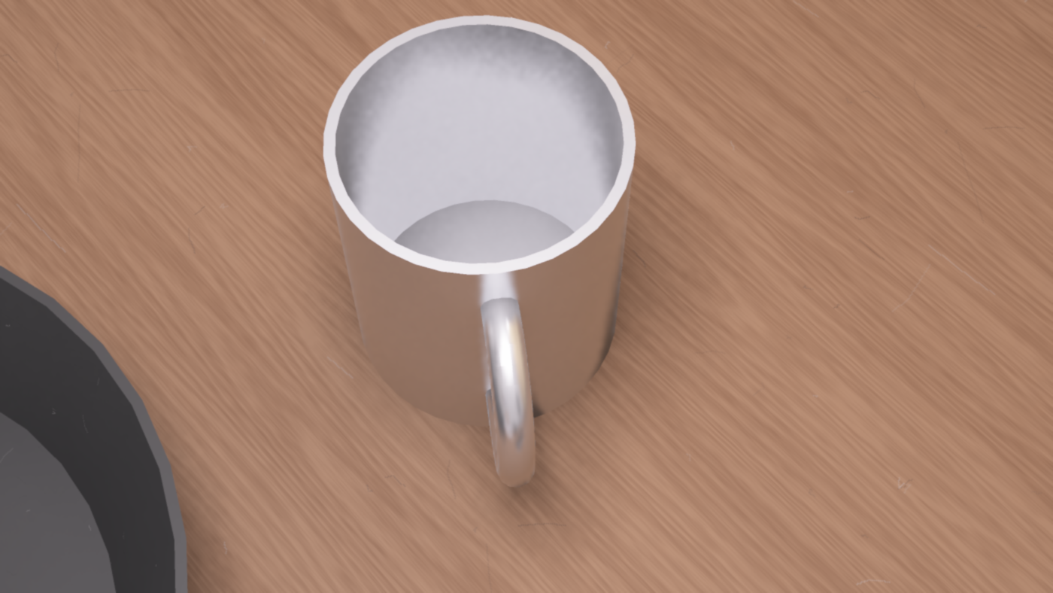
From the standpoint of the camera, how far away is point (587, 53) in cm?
39.7

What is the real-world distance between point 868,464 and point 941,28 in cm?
16.8

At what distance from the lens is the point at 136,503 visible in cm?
40.3

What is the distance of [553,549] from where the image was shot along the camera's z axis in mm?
427

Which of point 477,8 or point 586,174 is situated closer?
point 586,174

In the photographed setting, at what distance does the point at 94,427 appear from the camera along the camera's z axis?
0.415m

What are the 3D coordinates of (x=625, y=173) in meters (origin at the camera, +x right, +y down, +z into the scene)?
(0.025, -0.031, 0.379)

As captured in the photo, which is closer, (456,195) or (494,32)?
(494,32)

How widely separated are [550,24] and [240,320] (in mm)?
151

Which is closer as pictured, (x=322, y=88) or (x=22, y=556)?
(x=22, y=556)

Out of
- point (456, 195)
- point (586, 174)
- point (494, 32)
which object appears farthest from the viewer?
point (456, 195)

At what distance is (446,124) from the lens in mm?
439

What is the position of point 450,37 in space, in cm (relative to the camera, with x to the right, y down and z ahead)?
(-2.1, -7.0, 40.5)

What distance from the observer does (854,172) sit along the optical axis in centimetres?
48.9

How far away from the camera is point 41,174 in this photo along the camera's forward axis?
19.25 inches

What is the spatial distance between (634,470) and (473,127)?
0.367ft

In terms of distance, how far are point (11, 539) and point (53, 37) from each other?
0.184m

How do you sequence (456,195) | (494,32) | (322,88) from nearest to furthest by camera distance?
(494,32) → (456,195) → (322,88)

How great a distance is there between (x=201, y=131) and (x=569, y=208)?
0.422 feet

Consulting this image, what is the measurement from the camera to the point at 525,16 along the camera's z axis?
52.0 centimetres

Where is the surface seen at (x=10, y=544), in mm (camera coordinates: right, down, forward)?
(-146, 70, 422)

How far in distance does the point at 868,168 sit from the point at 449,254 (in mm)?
141

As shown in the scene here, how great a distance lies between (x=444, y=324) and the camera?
15.37 inches
